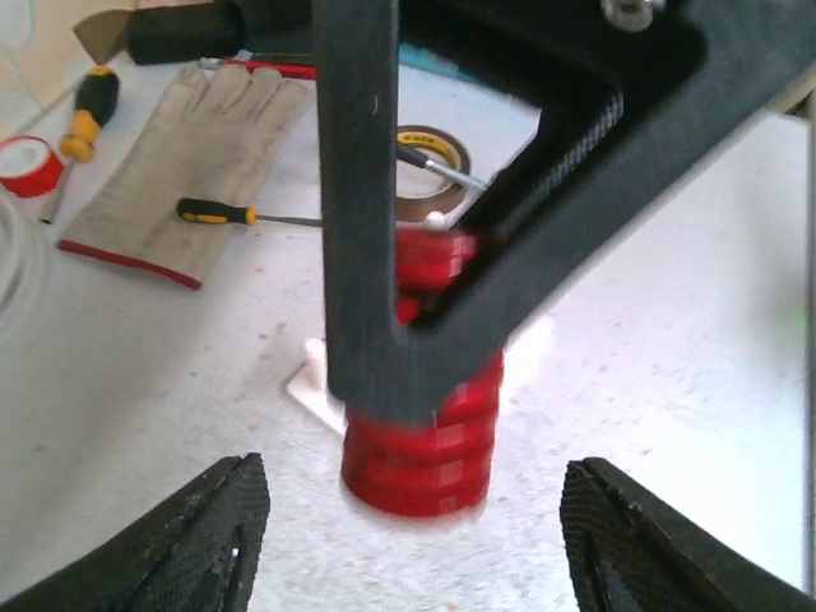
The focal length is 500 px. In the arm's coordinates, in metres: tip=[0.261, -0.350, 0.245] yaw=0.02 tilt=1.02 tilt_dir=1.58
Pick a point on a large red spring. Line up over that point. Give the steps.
Large red spring: pixel (386, 458)
Spot straight below the gripper: (419, 486)
Gap right in the image ≈ -0.006 m
Gap up in the image ≈ 0.001 m
Image right, in the arm's axes = (cos(yaw), sin(yaw)) = (cos(0.02), sin(0.02)) = (1.000, 0.020)
Image up, in the arm's axes = (-sin(yaw), cos(yaw)) = (-0.020, 1.000)
Move = gap right × image right + gap up × image up = -0.006 × (1.000, 0.020) + 0.001 × (-0.020, 1.000) = (-0.006, 0.001) m
New position = tip + move = (0.261, -0.350) + (-0.006, 0.001) = (0.255, -0.349) m
Distance to move = √((-0.006)² + 0.001²) = 0.006 m
Lined up already (within 0.02 m)? 0.006 < 0.02, so yes
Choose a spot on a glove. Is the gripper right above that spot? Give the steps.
Glove: pixel (208, 143)
Spot straight below the gripper: (419, 486)
Gap right in the image ≈ -0.193 m
Gap up in the image ≈ 0.352 m
Image right, in the arm's axes = (cos(yaw), sin(yaw)) = (cos(0.02), sin(0.02)) = (1.000, 0.020)
Image up, in the arm's axes = (-sin(yaw), cos(yaw)) = (-0.020, 1.000)
Move = gap right × image right + gap up × image up = -0.193 × (1.000, 0.020) + 0.352 × (-0.020, 1.000) = (-0.200, 0.348) m
New position = tip + move = (0.261, -0.350) + (-0.200, 0.348) = (0.061, -0.002) m
Distance to move = √((-0.200)² + 0.348²) = 0.401 m
Lined up (within 0.02 m)? 0.401 ≥ 0.02, so no
